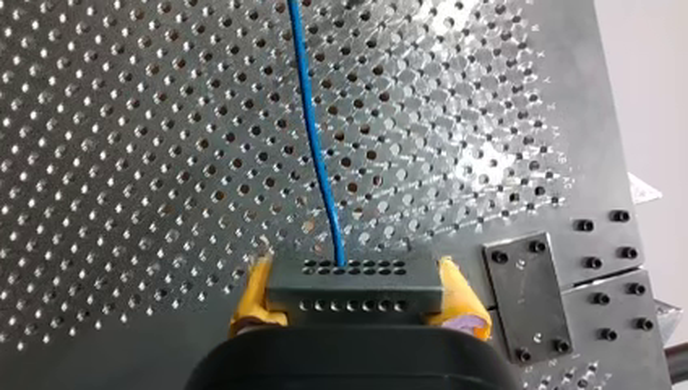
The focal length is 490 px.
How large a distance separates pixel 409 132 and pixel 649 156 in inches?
8.24

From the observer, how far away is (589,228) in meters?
0.38

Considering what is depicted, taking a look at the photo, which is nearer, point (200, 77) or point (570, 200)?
point (200, 77)

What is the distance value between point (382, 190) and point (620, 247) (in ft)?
0.64

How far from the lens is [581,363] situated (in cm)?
39.3

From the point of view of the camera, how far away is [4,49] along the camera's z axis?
0.35 m

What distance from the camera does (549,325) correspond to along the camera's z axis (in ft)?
1.26

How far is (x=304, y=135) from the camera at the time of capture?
368mm

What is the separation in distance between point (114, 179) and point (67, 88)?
7.3cm

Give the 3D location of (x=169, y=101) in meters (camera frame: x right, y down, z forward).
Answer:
(-0.130, -0.079, 0.360)

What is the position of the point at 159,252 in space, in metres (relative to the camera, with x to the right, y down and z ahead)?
(-0.141, 0.033, 0.371)

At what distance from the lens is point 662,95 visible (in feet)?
1.35

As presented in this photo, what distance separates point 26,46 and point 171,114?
0.365 feet

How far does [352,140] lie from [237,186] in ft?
0.31

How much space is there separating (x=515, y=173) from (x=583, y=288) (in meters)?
0.11

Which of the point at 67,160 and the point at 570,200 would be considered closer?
the point at 67,160

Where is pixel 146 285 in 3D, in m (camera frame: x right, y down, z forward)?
(-0.151, 0.058, 0.372)

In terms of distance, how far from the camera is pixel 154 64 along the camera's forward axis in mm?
358

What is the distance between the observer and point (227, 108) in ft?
1.19

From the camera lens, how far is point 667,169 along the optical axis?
0.42 meters
